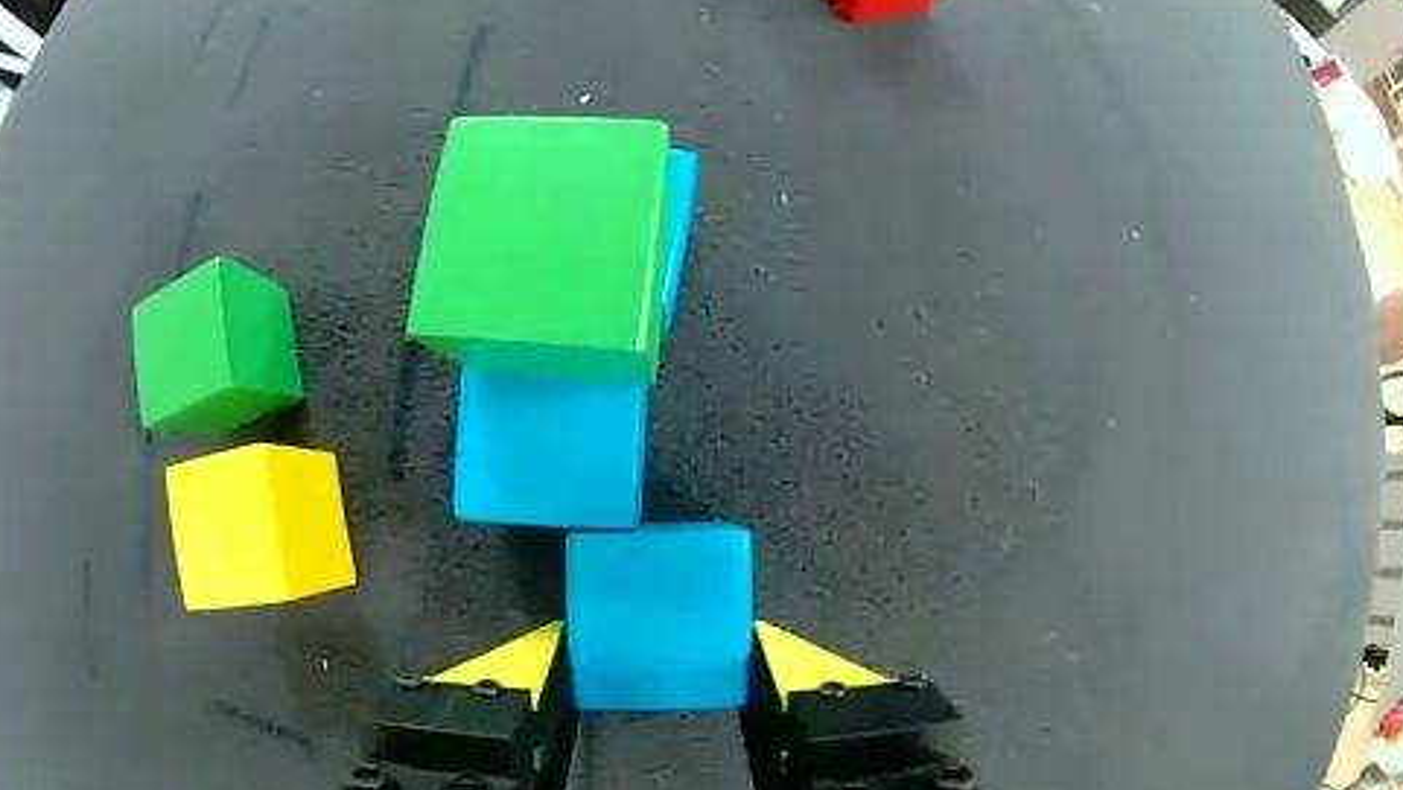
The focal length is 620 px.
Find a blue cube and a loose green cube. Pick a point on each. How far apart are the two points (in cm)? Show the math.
Blue cube: pixel (660, 613), depth ~ 9.8 cm
Loose green cube: pixel (217, 345), depth ~ 10.0 cm
Difference in the image plane ~ 10.1 cm
Depth difference = 10.0 - 9.8 = 0.2 cm
Distance = sqrt(difference in the image plane**2 + depth difference**2) = sqrt(10.1**2 + 0.2**2) = 10.1 cm
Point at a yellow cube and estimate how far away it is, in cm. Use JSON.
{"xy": [255, 526], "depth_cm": 9.6}
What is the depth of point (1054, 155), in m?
0.135
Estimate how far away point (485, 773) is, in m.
0.064
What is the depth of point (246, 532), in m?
0.095
